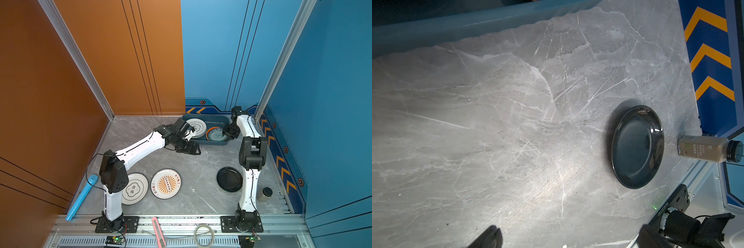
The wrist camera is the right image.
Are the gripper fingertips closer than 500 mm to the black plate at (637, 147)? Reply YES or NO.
YES
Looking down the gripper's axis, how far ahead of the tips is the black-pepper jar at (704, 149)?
24.8 cm
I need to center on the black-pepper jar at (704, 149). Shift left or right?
right
